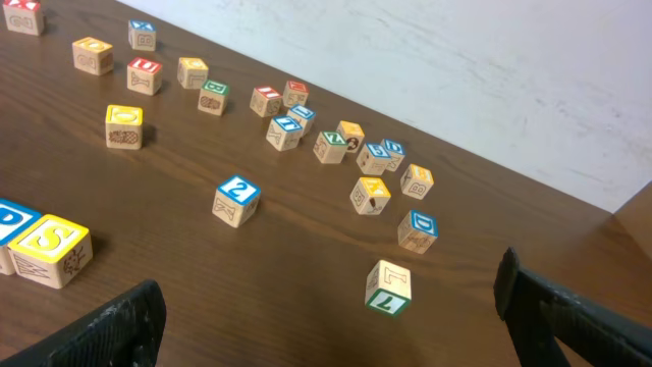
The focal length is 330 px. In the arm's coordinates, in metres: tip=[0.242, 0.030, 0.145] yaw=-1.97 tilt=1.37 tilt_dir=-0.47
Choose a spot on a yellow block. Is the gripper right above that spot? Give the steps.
Yellow block: at (46, 241)
Spot straight below the gripper: below the picture
Error right in the picture ≈ -0.138 m
Error up in the picture ≈ 0.084 m
Picture right, in the arm's axes = (cos(yaw), sin(yaw)) = (cos(-1.97), sin(-1.97)) = (-0.389, -0.921)
Picture up, in the arm's axes = (-sin(yaw), cos(yaw)) = (0.921, -0.389)
Move = error right * picture right + error up * picture up = -0.138 * (-0.389, -0.921) + 0.084 * (0.921, -0.389) = (0.131, 0.094) m
Target = tip + move = (0.242, 0.030) + (0.131, 0.094) = (0.373, 0.124) m
Length of the move = sqrt(0.131^2 + 0.094^2) = 0.161 m
Lined up (within 0.02 m)? 0.161 >= 0.02, so no
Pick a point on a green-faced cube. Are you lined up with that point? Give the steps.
Green-faced cube: at (388, 295)
Spot straight below the gripper: below the picture
Error right in the picture ≈ 0.103 m
Error up in the picture ≈ 0.106 m
Picture right, in the arm's axes = (cos(yaw), sin(yaw)) = (cos(-1.97), sin(-1.97)) = (-0.389, -0.921)
Picture up, in the arm's axes = (-sin(yaw), cos(yaw)) = (0.921, -0.389)
Move = error right * picture right + error up * picture up = 0.103 * (-0.389, -0.921) + 0.106 * (0.921, -0.389) = (0.058, -0.136) m
Target = tip + move = (0.242, 0.030) + (0.058, -0.136) = (0.300, -0.106) m
Length of the move = sqrt(0.058^2 + (-0.136)^2) = 0.148 m
Lined up (within 0.02 m)? 0.148 >= 0.02, so no
